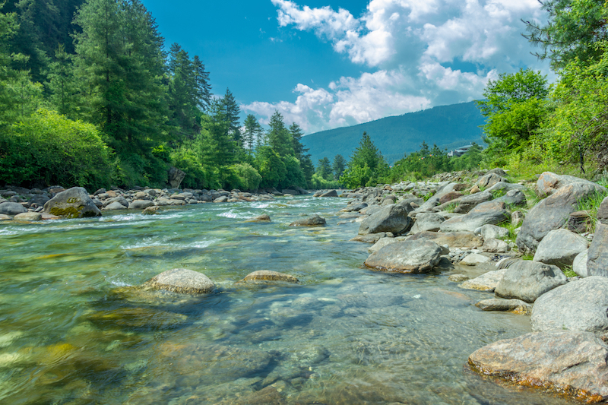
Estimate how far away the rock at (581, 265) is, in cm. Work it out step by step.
Endpoints: (583, 250), (583, 277)
True span ≈ 35.8 cm
Span in the image = 277 - 250 = 27 px
Focal length ≈ 300 px
Distance = focal length × true span / span in the image = 300 × 35.8 / 27 = 397.8 cm
